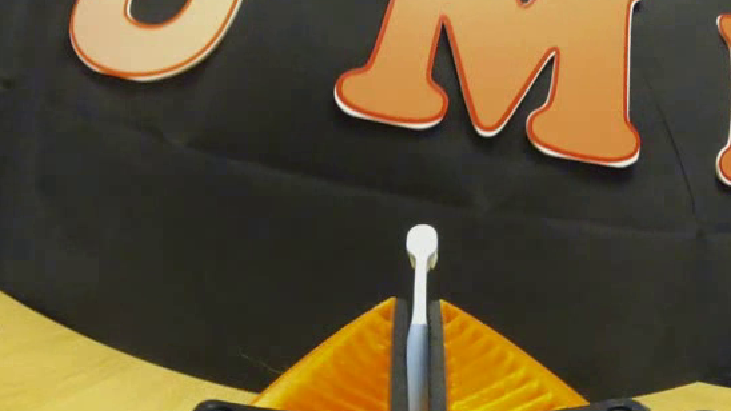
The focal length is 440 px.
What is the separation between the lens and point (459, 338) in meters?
0.126

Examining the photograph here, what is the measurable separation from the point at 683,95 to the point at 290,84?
1.761ft

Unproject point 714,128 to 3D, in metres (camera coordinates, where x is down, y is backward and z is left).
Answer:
(-0.096, -0.461, -0.504)

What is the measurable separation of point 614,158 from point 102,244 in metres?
0.639

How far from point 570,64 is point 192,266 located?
52.5 cm

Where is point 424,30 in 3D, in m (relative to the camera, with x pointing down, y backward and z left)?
(-0.226, -0.445, -0.066)

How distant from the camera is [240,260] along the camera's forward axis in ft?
1.524

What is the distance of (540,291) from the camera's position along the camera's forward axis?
1.575 feet

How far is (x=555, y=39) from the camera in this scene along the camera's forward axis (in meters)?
0.447

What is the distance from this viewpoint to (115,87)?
448 mm

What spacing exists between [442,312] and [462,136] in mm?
356

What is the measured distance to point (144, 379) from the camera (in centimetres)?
42.8

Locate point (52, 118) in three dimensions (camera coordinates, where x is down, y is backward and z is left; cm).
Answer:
(-9.7, -44.3, 41.8)

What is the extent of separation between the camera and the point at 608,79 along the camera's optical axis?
17.82 inches

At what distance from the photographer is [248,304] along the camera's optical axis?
467 millimetres

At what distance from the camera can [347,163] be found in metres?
0.464

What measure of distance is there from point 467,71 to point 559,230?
24.2 centimetres

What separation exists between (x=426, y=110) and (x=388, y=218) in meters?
0.141
